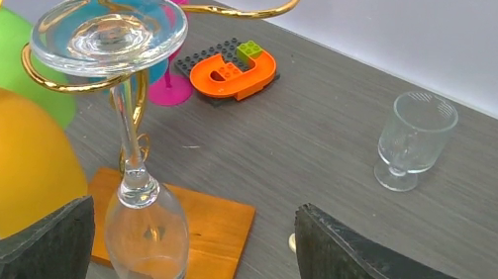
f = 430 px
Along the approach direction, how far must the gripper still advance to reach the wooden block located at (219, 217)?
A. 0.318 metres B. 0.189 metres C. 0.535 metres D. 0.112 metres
B
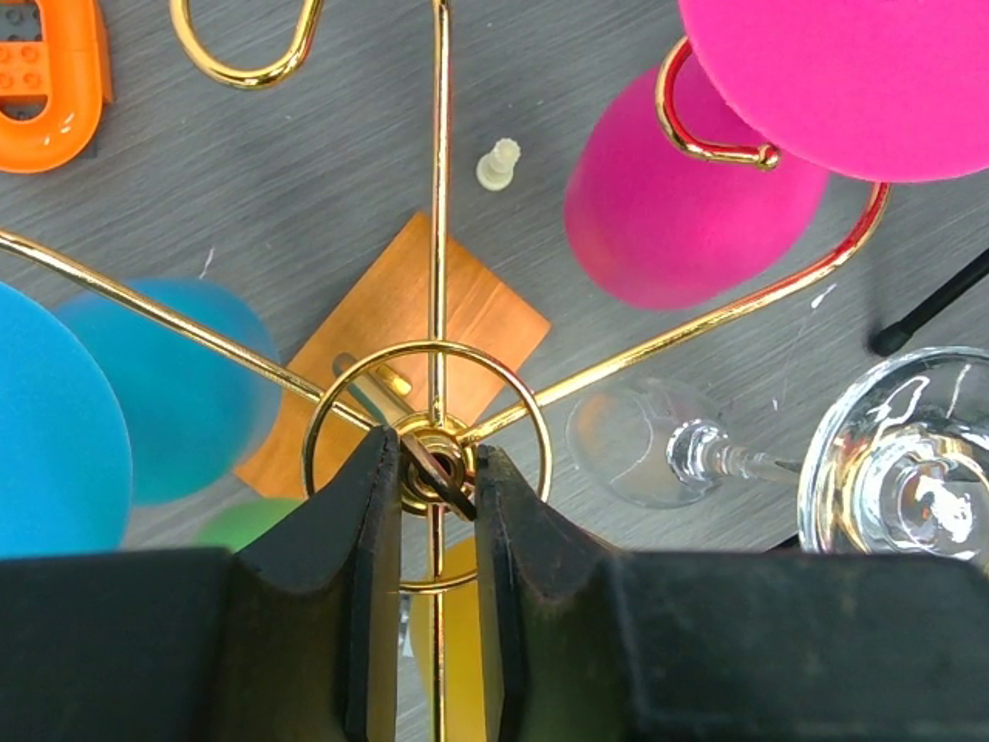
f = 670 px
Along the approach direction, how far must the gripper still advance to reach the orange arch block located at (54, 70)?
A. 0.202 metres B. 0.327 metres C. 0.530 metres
B
